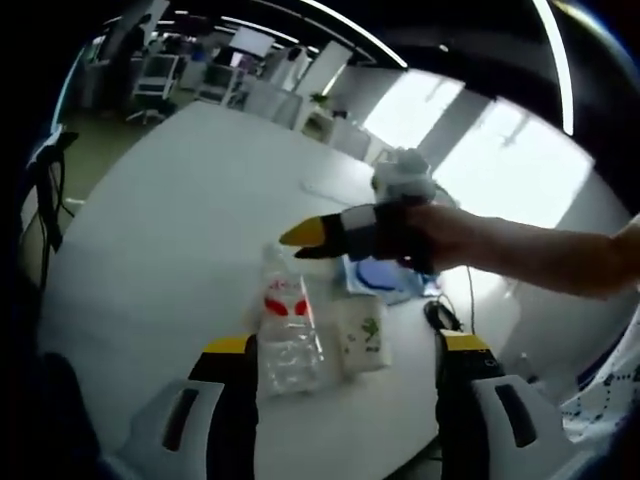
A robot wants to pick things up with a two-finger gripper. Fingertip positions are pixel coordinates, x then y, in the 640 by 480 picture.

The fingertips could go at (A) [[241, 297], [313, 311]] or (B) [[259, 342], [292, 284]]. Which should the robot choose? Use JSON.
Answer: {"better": "A", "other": "blocked"}

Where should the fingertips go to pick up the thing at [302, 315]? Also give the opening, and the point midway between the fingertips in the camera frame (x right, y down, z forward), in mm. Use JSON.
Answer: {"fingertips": [[243, 304], [316, 327]], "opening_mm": 84, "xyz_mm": [-63, 75, 210]}

